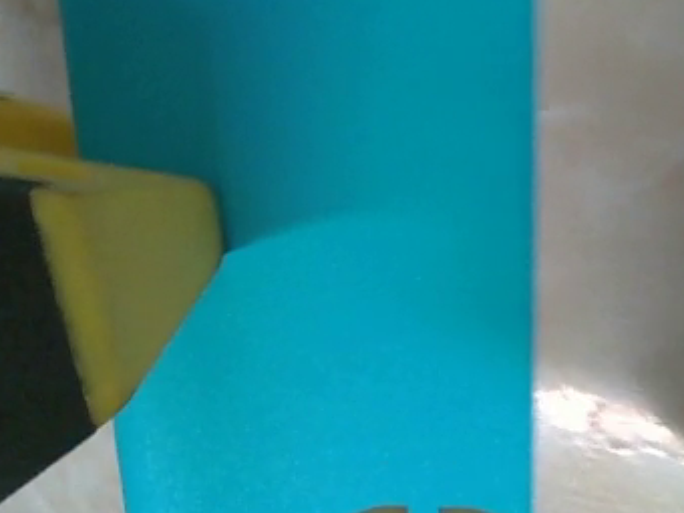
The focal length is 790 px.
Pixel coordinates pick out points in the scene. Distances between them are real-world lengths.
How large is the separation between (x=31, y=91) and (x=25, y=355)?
11.6 centimetres

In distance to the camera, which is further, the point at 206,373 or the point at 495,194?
the point at 206,373

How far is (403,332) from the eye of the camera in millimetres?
128

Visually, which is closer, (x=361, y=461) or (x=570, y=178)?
(x=570, y=178)

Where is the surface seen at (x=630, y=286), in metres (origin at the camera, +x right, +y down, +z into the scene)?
(0.038, 0.004, 0.100)

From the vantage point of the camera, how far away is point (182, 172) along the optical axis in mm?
152

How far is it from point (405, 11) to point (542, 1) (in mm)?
22

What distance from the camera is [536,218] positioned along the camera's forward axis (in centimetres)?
10.8

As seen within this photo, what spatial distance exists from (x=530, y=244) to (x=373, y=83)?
0.035 m

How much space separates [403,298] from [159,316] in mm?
38

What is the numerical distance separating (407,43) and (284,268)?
46mm

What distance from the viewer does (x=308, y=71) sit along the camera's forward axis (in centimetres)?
12.9

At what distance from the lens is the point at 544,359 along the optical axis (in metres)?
0.112

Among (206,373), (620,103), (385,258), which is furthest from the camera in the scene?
(206,373)

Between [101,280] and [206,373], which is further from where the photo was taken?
[206,373]

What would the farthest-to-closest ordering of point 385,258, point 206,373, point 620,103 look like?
point 206,373
point 385,258
point 620,103

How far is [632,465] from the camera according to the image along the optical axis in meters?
0.105

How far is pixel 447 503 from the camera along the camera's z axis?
13.0 centimetres

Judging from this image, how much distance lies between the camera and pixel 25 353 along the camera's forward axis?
107mm

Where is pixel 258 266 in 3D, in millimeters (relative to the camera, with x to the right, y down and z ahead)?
(-15, 2, 145)

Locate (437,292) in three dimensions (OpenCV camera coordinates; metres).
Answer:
(0.015, 0.006, 0.122)

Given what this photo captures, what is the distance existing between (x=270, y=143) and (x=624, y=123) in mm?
63

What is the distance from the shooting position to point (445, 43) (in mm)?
111
